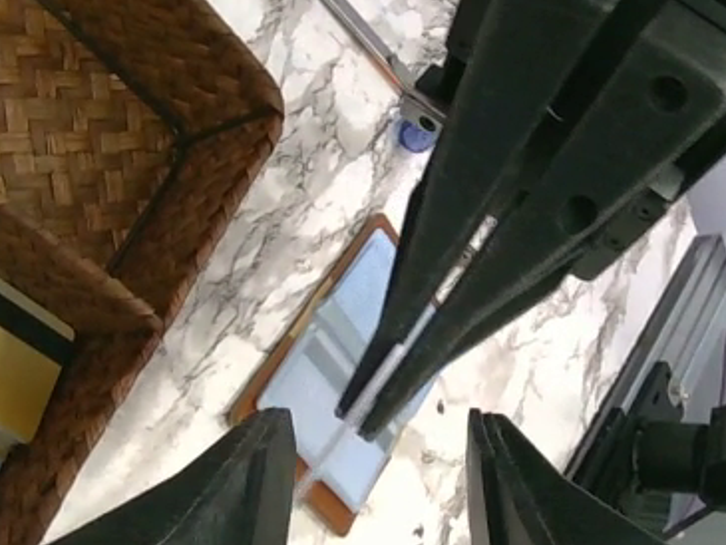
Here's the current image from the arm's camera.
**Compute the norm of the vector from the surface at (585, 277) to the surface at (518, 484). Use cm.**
13.9

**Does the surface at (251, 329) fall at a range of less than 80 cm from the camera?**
Yes.

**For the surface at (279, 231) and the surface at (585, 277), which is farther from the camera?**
surface at (279, 231)

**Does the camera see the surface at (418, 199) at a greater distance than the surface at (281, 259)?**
No.

